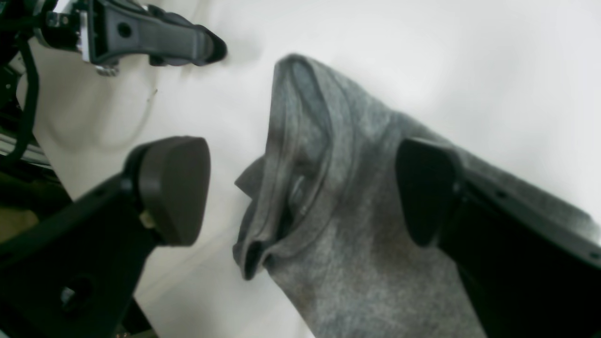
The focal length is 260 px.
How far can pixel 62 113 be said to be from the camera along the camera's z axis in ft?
1.366

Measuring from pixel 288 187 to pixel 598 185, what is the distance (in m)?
0.232

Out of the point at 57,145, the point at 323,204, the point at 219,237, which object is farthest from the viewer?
the point at 57,145

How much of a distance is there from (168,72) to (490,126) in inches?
15.35

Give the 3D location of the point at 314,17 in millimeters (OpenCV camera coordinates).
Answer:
(17, -182, 308)

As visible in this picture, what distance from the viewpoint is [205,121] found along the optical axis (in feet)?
1.032

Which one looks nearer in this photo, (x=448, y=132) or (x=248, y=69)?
(x=448, y=132)

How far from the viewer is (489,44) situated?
23.4cm

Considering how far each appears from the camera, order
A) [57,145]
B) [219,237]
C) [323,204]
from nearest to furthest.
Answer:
[323,204], [219,237], [57,145]

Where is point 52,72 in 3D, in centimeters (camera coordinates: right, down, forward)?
(-45.7, -17.8, 46.6)

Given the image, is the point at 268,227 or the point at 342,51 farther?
the point at 342,51

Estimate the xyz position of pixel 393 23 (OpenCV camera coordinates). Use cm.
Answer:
(9.8, -15.5, 27.2)

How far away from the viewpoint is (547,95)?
20.8 cm

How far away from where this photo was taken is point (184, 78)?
0.348m

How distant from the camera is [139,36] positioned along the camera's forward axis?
0.222 metres

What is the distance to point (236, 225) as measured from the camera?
262mm

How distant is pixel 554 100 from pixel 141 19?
1.148ft

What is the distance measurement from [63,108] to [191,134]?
283 millimetres

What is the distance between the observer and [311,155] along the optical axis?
233 mm

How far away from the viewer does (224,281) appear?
9.84 inches

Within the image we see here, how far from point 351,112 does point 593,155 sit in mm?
183

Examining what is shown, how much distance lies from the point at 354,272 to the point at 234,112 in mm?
222

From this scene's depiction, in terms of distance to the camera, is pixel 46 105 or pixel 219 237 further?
pixel 46 105
